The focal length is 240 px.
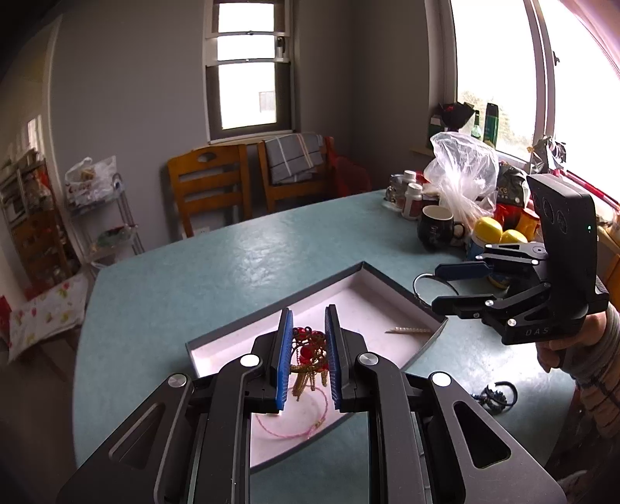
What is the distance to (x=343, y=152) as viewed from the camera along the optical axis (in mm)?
1459

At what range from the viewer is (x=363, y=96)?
1.181 m

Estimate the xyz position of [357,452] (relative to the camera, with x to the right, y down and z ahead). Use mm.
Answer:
(48, 198, 178)

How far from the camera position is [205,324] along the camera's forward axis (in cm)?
32.6

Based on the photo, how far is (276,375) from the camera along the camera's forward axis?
0.240 feet

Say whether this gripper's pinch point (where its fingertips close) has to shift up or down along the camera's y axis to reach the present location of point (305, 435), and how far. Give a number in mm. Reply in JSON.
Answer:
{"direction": "down", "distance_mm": 150}

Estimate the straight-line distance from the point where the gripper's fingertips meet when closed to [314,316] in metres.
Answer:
0.216

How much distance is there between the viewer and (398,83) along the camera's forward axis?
92.8 cm

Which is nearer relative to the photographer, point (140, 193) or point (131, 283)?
point (131, 283)

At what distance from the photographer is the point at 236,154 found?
3.585 ft

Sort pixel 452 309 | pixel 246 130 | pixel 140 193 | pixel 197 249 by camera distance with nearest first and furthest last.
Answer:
pixel 452 309
pixel 197 249
pixel 140 193
pixel 246 130

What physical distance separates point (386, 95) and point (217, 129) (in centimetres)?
95.4

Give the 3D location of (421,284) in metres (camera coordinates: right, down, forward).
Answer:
(0.198, 0.050, 0.391)

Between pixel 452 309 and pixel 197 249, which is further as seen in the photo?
pixel 197 249

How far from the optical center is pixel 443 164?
46.8 cm

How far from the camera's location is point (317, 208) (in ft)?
2.202

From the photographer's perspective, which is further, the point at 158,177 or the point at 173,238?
the point at 173,238

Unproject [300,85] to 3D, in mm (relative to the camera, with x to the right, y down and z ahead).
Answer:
(-57, -974, 1114)

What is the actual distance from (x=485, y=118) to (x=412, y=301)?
0.944 m

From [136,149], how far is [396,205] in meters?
1.211

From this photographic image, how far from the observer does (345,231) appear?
55.5 centimetres

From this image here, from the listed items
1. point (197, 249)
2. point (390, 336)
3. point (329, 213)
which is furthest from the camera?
point (329, 213)

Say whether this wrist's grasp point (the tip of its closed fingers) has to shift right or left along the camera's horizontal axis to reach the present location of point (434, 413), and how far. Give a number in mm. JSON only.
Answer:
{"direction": "right", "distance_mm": 39}

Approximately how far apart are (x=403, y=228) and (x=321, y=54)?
4.059 feet

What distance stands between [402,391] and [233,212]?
4.356 ft

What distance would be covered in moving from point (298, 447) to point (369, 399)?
164 millimetres

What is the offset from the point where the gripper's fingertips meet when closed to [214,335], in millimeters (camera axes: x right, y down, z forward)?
(-119, 63, 138)
